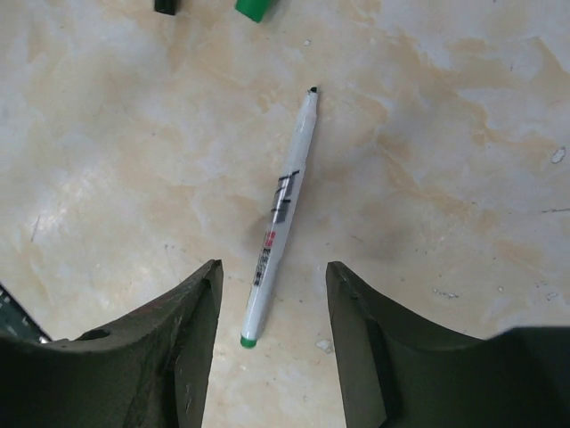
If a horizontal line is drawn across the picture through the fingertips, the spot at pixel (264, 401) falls below it.
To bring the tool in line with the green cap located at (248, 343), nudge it left.
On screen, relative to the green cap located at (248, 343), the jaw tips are higher.
